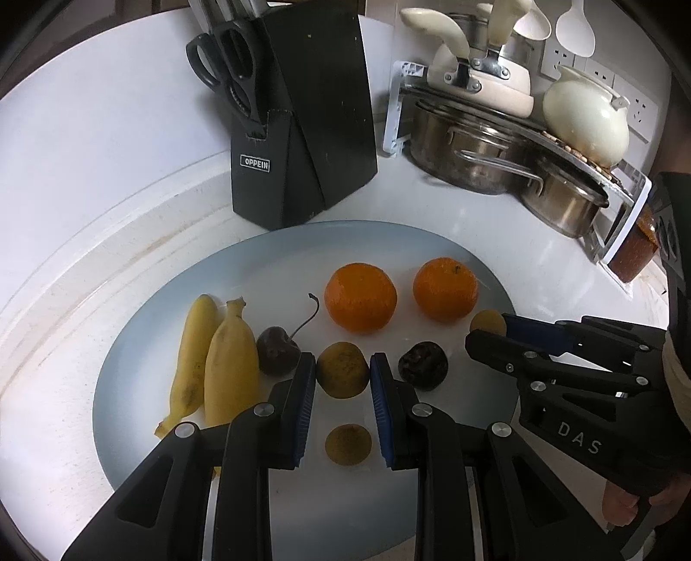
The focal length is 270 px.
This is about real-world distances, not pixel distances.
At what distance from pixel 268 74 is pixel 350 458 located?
0.24 metres

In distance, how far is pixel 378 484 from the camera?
4.49 inches

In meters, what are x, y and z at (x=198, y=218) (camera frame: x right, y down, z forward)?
(-0.162, -0.084, 0.261)

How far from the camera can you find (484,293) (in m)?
0.19

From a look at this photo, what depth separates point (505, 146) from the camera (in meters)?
0.28

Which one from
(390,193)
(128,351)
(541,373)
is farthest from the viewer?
(390,193)

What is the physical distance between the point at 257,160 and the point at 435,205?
217 mm

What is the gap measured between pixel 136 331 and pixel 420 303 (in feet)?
0.67

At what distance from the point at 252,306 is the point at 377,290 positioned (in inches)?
3.60

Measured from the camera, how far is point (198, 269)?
183mm

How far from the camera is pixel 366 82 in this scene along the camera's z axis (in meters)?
0.20

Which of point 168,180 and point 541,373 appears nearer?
point 541,373

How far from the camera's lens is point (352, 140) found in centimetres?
24.3

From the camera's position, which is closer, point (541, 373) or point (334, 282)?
point (541, 373)

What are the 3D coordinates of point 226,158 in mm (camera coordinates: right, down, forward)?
(-130, -153, 252)

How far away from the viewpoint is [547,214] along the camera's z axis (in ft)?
1.01

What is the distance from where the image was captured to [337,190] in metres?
0.28

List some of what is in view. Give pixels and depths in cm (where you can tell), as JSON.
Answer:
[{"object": "smooth cream kettle", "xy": [583, 117]}, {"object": "oranges", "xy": [361, 298], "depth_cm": 15.6}, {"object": "plate", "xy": [130, 367], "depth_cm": 13.4}, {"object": "knife block", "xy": [302, 130], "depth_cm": 18.2}, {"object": "bananas", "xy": [229, 367], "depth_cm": 12.3}]
